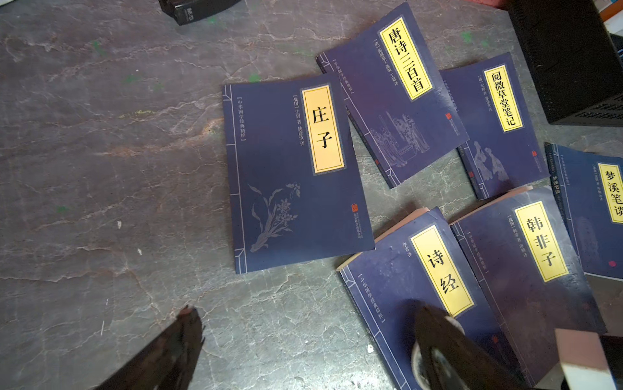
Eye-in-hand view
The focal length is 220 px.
Question: Does the yellow title label at 394,34 lie left or right of the jaws?
A. right
B. left
Answer: A

Question: what depth is the yellow title label at 394,34 at
A. 93.4 centimeters
B. 28.3 centimeters
C. 51.4 centimeters
D. 169.8 centimeters
Answer: B

Question: In the wrist camera, up or down from the end effector centerline, how far is the yellow title label at 394,34?
A. 13.2 centimeters up
B. 13.2 centimeters down
Answer: A

